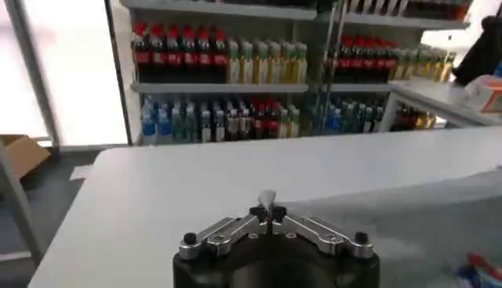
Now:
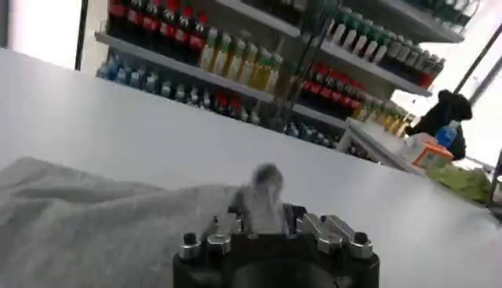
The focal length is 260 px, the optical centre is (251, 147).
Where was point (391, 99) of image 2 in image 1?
[423, 42]
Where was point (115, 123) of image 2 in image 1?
[236, 191]
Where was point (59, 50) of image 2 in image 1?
[94, 106]
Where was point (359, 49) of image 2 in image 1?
[380, 7]
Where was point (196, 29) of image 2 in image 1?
[218, 47]
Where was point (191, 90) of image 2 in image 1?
[227, 105]
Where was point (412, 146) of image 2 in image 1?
[475, 94]
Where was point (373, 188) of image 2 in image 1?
[470, 162]
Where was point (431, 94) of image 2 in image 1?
[468, 24]
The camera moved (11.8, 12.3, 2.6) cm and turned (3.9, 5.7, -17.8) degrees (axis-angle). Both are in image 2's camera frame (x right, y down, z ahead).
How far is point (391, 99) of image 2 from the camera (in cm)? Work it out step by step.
Match in image 1: (423, 42)
Lens distortion: small
Without the rotation = (423, 42) rotated by (-3.9, -5.7, 17.8) degrees = (405, 116)
Parallax in y = 116 − 99 = 17 px
Pixels from centre = 116 − 147 = -31 px
Depth = (focal length × move down − pixels from centre × move ahead) ÷ parallax = (260 × 12.3 − (-31) × 2.6) ÷ 17 = (3198 − (-80.6)) ÷ 17 = 3278.6 ÷ 17 = 192.9 cm
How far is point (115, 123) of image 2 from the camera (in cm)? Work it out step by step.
Match in image 1: (236, 191)
Lens distortion: small
Without the rotation = (236, 191) rotated by (-3.9, -5.7, 17.8) degrees = (194, 199)
Parallax in x = 194 − 115 = 79 px
Pixels from centre = 194 − 251 = -57 px
Depth = (focal length × move right − pixels from centre × move ahead) ÷ parallax = (260 × 11.8 − (-57) × 2.6) ÷ 79 = (3068 − (-148.2)) ÷ 79 = 3216.2 ÷ 79 = 40.7 cm
